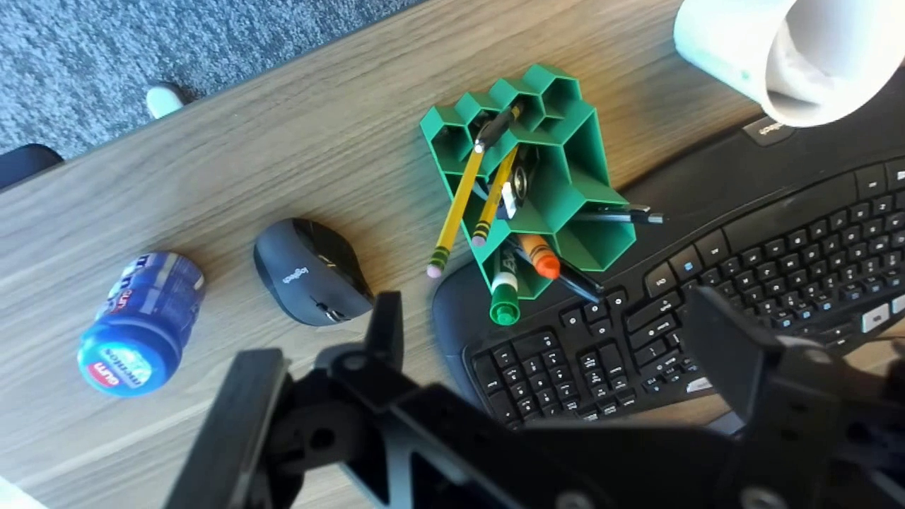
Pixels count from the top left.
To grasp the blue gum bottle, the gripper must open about 5.6 centimetres.
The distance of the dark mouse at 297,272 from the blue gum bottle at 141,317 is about 10.0 centimetres.
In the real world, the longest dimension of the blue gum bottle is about 10.5 centimetres.
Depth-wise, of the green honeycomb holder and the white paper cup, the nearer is the white paper cup.
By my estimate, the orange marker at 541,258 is 31.1 centimetres from the camera.
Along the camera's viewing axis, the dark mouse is 37.5 centimetres out.
